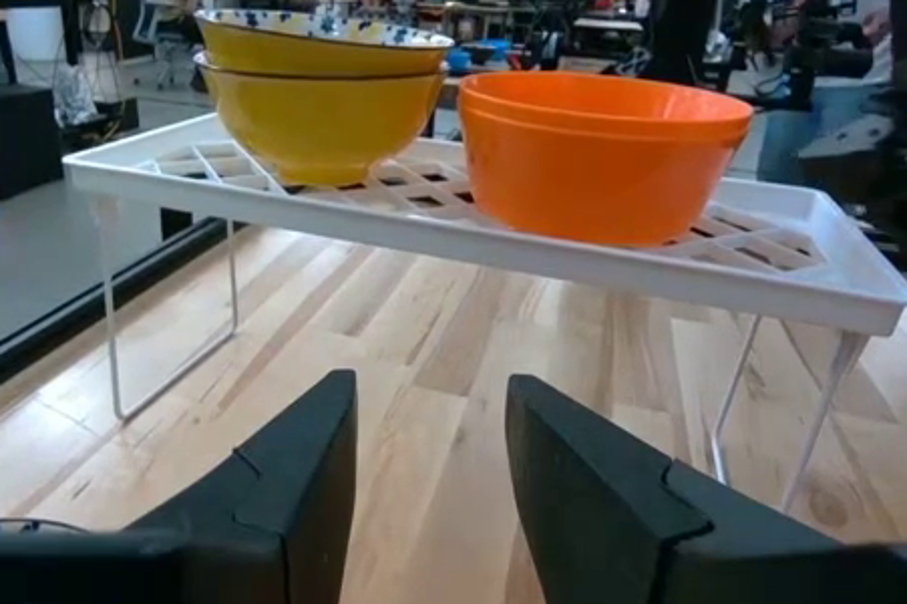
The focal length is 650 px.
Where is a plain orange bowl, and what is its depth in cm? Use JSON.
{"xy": [574, 186], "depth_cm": 24.5}
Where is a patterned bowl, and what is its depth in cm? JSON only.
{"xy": [262, 43], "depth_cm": 26.6}
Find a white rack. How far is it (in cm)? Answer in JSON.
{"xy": [793, 254], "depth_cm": 26.7}
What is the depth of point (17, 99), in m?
3.105
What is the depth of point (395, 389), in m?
0.422
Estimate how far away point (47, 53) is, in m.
3.690
